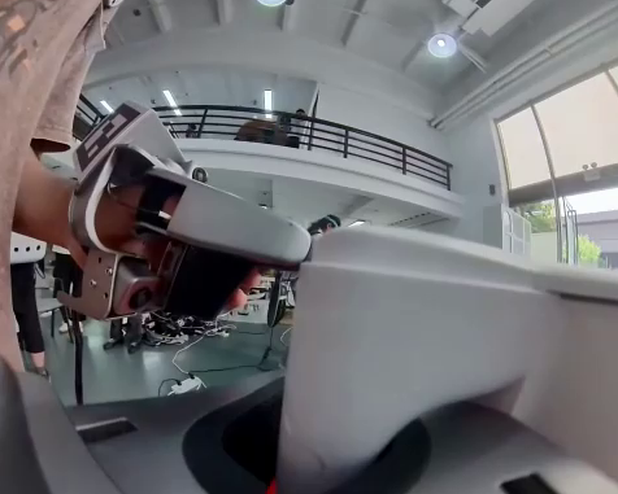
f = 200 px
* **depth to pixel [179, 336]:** 1.56 m
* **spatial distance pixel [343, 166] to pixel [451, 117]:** 2.72 m
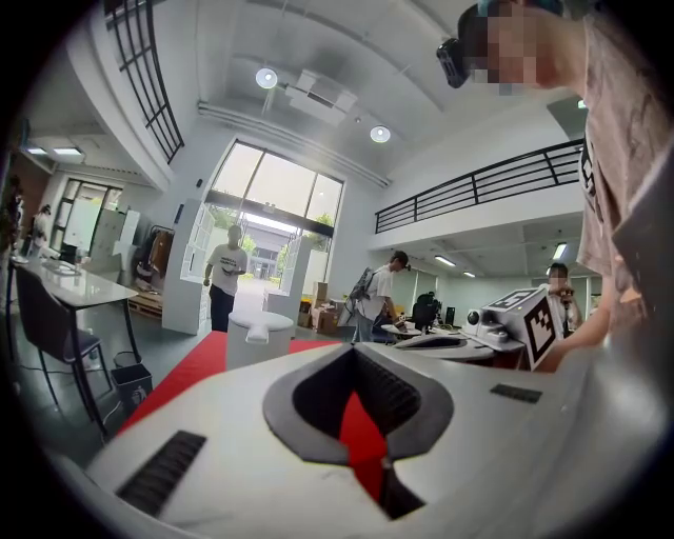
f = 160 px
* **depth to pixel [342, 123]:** 3.32 m
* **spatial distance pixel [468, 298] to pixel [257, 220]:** 7.44 m
